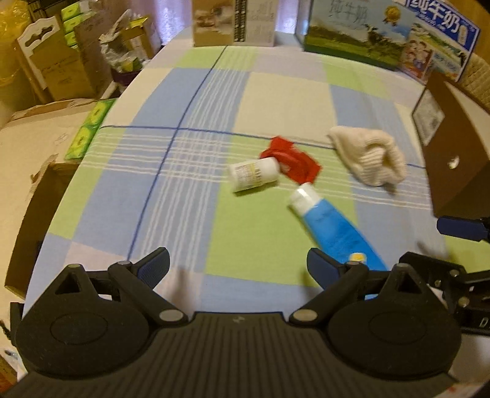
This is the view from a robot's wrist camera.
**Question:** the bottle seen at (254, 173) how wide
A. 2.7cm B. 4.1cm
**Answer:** A

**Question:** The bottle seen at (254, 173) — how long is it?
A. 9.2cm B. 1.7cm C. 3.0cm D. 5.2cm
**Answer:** D

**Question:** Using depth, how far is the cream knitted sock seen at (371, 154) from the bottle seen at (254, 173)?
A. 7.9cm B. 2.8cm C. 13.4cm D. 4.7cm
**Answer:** C

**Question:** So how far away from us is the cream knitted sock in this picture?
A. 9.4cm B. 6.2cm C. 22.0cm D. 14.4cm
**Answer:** C

